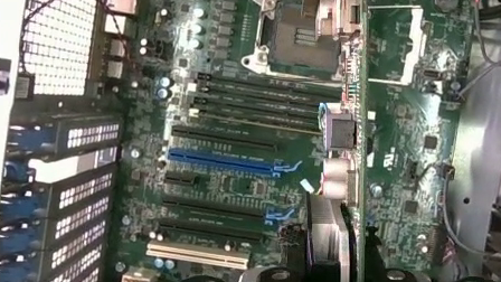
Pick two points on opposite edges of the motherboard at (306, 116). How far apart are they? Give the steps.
Real span ≈ 29.1 cm
Edge pixels: (119, 94), (454, 134)
Apparent span = √((454 - 119)² + (134 - 94)²) = 337 px
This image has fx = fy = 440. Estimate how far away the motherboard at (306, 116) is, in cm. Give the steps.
Depth = focal length × real span / apparent span = 440 × 29.1 / 337 = 38.0 cm
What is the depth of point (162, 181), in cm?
37.9
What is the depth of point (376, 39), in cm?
37.9
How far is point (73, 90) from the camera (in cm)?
32.1
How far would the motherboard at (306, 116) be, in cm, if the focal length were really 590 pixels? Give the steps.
Depth = focal length × real span / apparent span = 590 × 29.1 / 337 = 50.9 cm
